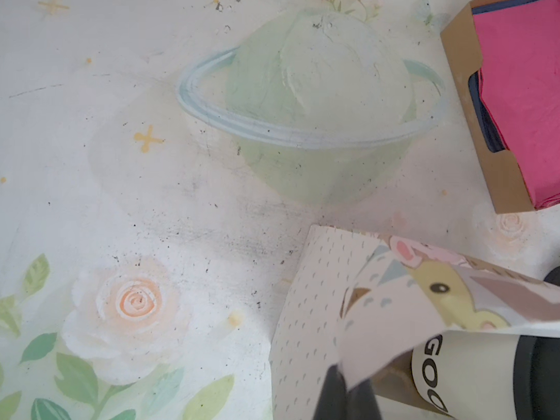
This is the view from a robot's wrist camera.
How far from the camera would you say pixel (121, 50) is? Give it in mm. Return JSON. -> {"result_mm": 346}
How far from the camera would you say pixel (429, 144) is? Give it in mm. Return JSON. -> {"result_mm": 351}
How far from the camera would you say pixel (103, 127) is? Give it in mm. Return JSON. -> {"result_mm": 342}
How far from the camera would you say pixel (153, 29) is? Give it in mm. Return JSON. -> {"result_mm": 348}
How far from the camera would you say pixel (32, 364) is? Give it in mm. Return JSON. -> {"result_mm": 331}
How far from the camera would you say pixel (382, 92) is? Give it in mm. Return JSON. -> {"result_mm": 353}
